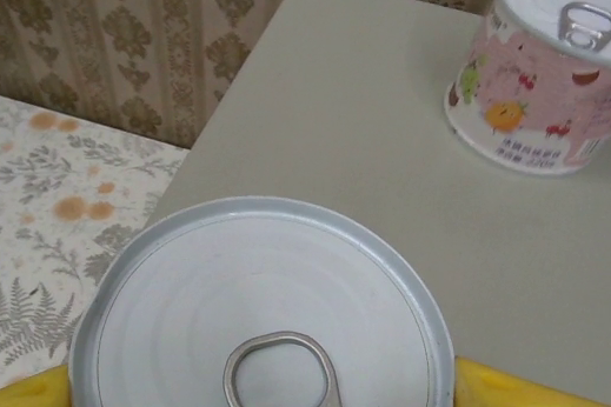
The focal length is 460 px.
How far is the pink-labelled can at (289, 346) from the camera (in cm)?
9.0
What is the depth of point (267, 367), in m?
0.09
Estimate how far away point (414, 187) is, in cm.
20.2
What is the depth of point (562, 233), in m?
0.19
